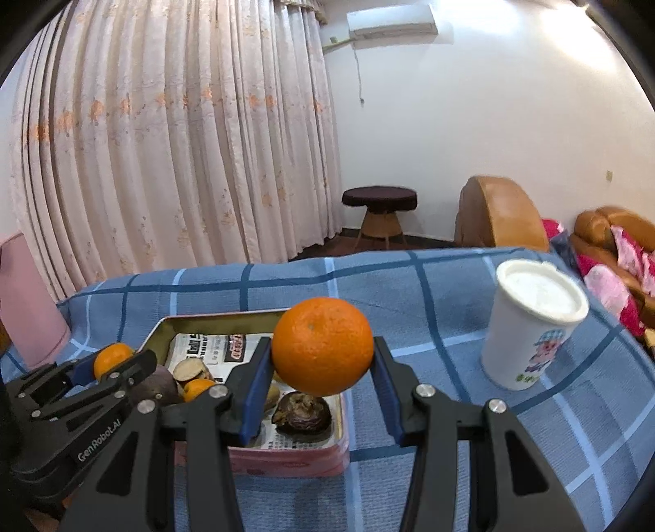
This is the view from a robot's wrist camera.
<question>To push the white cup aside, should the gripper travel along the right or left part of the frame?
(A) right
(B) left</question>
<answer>A</answer>
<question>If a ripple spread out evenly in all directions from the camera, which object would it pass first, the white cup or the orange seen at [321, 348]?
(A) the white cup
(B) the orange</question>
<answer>B</answer>
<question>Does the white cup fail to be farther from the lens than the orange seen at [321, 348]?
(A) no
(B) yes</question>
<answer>A</answer>
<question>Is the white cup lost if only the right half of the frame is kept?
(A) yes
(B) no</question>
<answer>B</answer>
